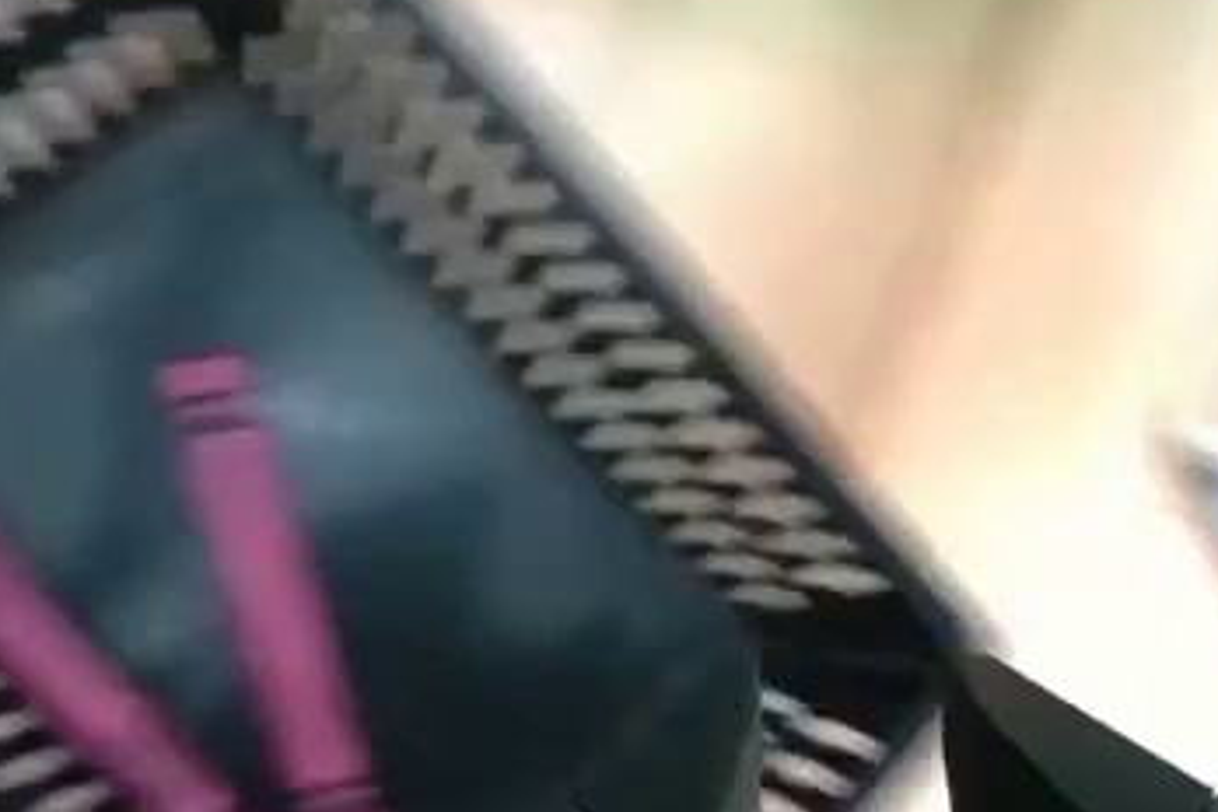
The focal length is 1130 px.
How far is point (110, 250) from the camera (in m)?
0.169
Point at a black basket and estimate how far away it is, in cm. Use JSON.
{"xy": [89, 124], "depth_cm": 16.1}
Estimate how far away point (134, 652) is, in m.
0.166
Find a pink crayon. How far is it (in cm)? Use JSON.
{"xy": [229, 456], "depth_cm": 17.2}
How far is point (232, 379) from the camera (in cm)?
17.3
